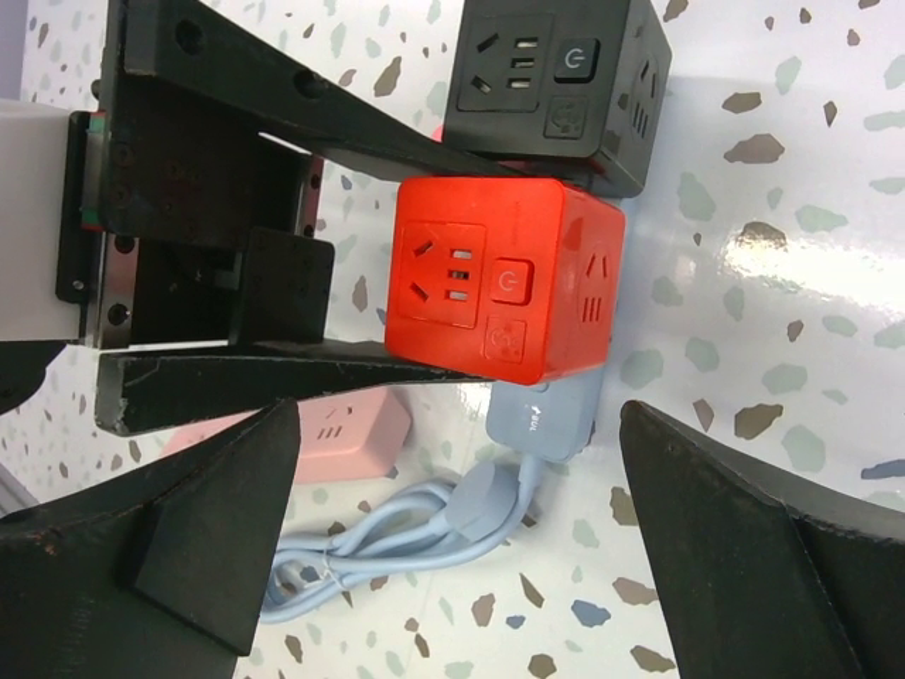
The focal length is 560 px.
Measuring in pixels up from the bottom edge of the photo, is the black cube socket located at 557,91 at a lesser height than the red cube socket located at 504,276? No.
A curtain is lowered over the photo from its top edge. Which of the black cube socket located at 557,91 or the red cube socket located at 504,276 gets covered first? The black cube socket.
